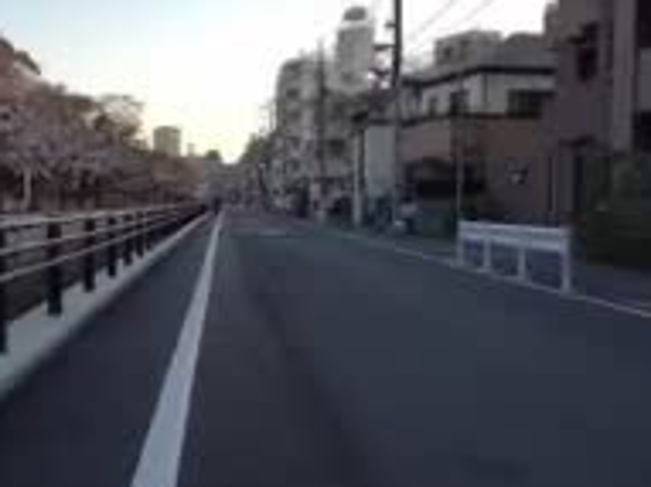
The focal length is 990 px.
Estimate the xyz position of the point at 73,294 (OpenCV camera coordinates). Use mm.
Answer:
(-3440, 701, 13044)

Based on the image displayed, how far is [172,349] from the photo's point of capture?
905cm

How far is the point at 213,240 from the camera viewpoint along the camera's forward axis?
36668mm

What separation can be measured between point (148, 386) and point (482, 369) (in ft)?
9.04

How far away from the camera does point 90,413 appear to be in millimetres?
6199

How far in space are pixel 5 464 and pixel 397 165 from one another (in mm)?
36348

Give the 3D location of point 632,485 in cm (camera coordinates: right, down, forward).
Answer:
(145, 117, 490)

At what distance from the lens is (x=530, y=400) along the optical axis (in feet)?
22.9

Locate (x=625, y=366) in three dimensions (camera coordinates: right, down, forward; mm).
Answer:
(2419, 1031, 8455)

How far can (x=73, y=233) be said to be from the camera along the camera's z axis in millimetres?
12301

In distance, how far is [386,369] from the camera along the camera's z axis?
8.14 m

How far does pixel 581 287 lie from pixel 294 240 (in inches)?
776

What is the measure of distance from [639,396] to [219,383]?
117 inches

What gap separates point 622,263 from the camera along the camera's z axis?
845 inches

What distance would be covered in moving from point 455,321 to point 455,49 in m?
67.8

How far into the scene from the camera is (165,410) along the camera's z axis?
634cm

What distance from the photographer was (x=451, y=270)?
2017 cm

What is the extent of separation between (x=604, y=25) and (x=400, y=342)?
2418 centimetres
